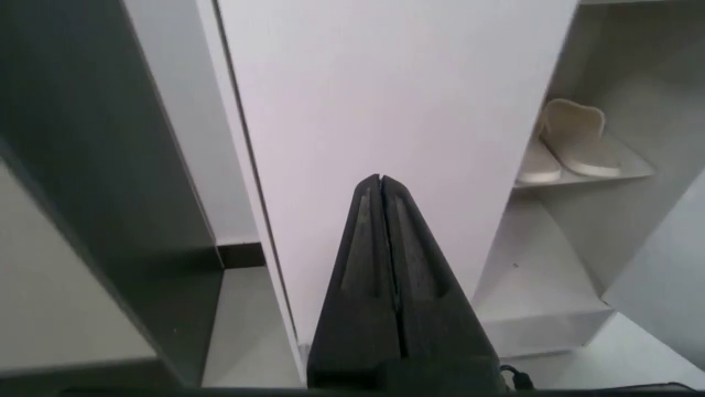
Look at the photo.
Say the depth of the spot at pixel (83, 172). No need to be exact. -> 14 in
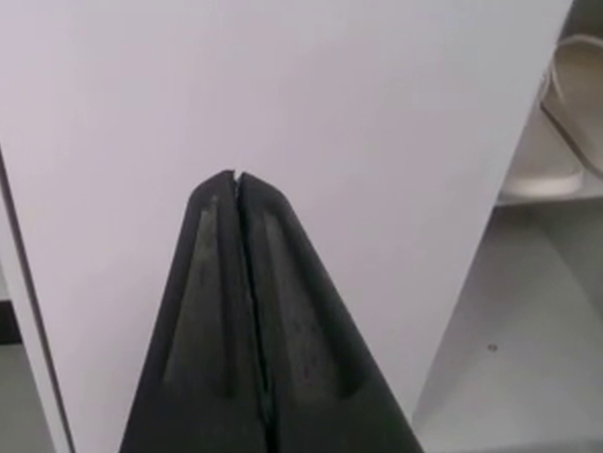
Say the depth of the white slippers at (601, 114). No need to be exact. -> 20 in
